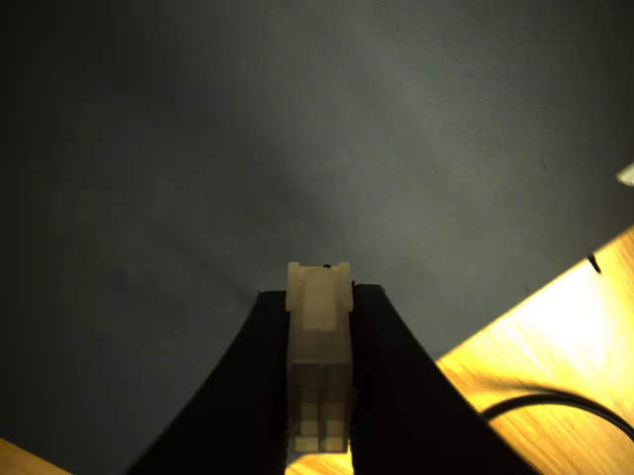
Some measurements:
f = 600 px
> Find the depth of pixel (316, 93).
Around 230 millimetres
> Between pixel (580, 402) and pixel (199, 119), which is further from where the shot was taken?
Pixel (580, 402)
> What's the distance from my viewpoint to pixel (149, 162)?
Around 238 millimetres
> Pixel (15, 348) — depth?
Around 259 millimetres
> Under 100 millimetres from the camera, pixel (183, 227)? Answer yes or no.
No
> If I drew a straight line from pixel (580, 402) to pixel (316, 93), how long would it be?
Around 207 millimetres
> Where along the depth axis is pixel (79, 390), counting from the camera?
Around 273 millimetres
